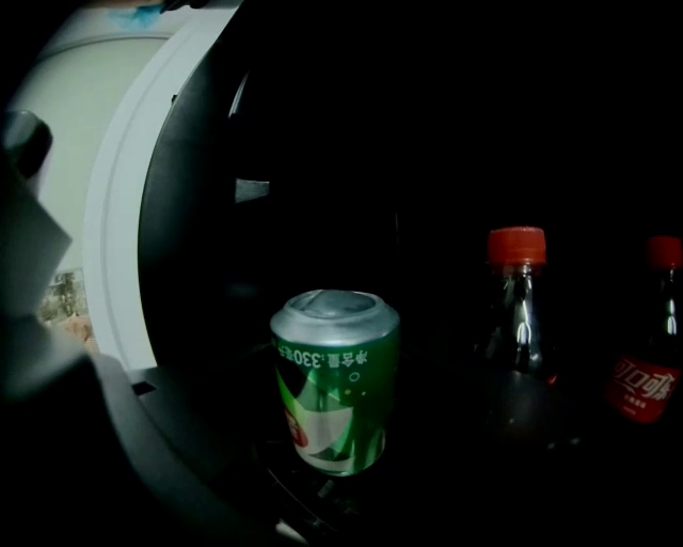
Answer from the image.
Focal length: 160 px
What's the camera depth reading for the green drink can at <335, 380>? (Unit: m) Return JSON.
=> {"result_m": 0.053}
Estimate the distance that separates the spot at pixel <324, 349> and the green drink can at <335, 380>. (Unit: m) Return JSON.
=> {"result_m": 0.014}
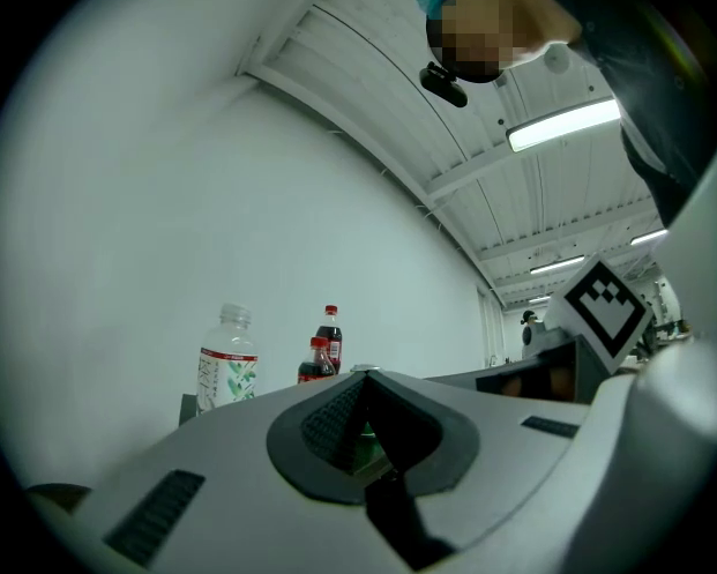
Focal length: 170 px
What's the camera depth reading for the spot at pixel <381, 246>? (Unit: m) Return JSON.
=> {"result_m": 1.229}
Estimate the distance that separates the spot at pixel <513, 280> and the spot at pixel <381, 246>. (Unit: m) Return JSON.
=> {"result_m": 4.222}
